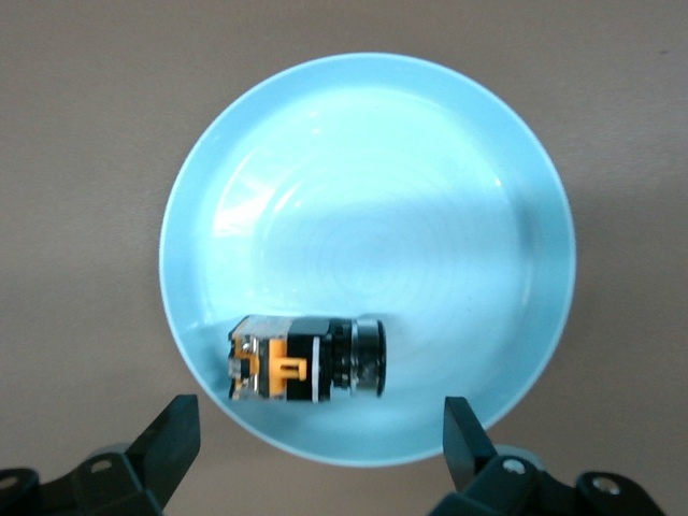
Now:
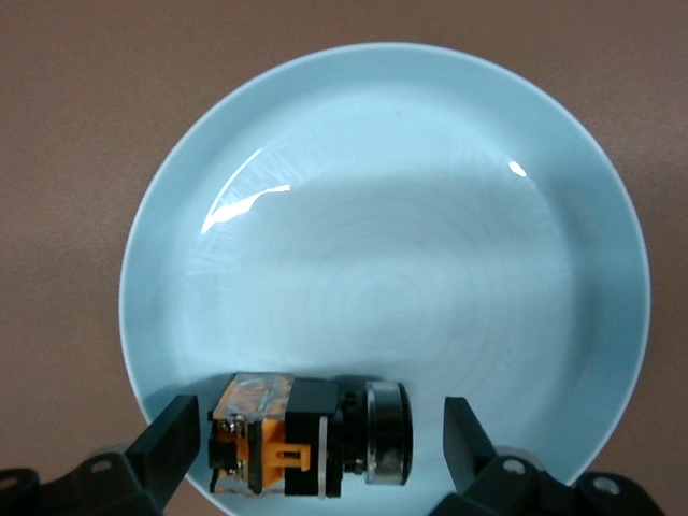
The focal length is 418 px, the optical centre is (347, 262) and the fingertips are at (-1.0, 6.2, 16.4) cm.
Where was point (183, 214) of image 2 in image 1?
[208, 187]
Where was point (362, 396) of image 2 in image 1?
[348, 329]
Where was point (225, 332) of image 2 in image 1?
[240, 283]
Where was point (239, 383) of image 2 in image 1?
[251, 320]
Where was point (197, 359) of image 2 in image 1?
[219, 305]
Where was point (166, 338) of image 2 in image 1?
[194, 286]
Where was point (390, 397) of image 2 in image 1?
[370, 329]
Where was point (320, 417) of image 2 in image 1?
[314, 337]
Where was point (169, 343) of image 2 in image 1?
[196, 291]
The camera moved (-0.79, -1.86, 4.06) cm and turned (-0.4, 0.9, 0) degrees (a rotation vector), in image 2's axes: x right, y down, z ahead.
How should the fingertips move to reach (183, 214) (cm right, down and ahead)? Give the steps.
In image 1: (208, 187)
Lens distortion: small
With the camera's turn undone = (208, 187) rotated by (0.4, -0.9, 0) degrees = (200, 184)
Disparity in y = 184 - 214 = -30 px
Pixels from centre = 184 - 262 = -78 px
Depth = (focal length · move down - pixels from centre · move ahead) / disparity = (418 · (-1.86) - (-78) · 4.06) / (-30) = (-777.48 - (-316.68)) / (-30) = -460.8 / (-30) = 15.4 cm
Right of the camera = (x - centre x) · depth / focal length = (183 - 347) · 15.4 / 418 = -6.0 cm
Down from the camera = (y - centre y) · depth / focal length = (214 - 262) · 15.4 / 418 = -1.8 cm
From the fingertips = (right, down, depth) - fingertips = (-6.0, -1.8, 15.4) - (-1.0, 6.2, 16.4) = (-5.0, -8.0, -1.0) cm
Between the fingers? no
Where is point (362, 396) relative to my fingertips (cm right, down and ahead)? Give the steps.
In image 1: (348, 329)
Lens distortion: small
With the camera's turn undone = (348, 329) rotated by (0.4, -0.9, 0) degrees = (341, 326)
Disparity in y = 326 - 396 = -70 px
Pixels from centre = 326 - 262 = 64 px
Depth = (focal length · move down - pixels from centre · move ahead) / disparity = (418 · (-1.86) - 64 · 4.06) / (-70) = (-777.48 - 259.84) / (-70) = -1037.32 / (-70) = 14.8 cm
Right of the camera = (x - centre x) · depth / focal length = (362 - 347) · 14.8 / 418 = 0.5 cm
Down from the camera = (y - centre y) · depth / focal length = (396 - 262) · 14.8 / 418 = 4.7 cm
From the fingertips = (right, down, depth) - fingertips = (0.5, 4.7, 14.8) - (-1.0, 6.2, 16.4) = (1.5, -1.5, -1.6) cm
Between the fingers? maybe
